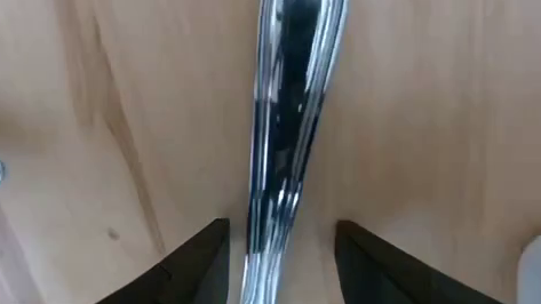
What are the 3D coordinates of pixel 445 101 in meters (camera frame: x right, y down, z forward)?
(0.044, -0.013, 0.096)

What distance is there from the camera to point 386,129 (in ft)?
0.322

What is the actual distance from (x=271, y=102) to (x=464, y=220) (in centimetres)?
6.3

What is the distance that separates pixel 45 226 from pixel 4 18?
59mm

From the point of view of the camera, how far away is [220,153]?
0.101m

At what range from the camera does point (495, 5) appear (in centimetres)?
8.9

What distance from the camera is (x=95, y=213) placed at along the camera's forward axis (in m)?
0.107

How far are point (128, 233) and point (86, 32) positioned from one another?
0.057 m

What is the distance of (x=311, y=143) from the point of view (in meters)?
0.099

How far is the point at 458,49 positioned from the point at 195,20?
0.064 metres

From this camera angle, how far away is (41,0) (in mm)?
90

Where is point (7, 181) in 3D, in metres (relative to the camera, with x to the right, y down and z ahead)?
(-0.078, 0.009, 0.104)

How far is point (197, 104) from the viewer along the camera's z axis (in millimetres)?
97

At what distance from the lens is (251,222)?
10.5cm

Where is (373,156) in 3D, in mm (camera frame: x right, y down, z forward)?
(27, 1, 100)

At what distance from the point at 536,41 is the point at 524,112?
0.055ft

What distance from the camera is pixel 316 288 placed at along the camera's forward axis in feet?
0.368

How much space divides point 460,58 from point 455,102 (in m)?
0.010
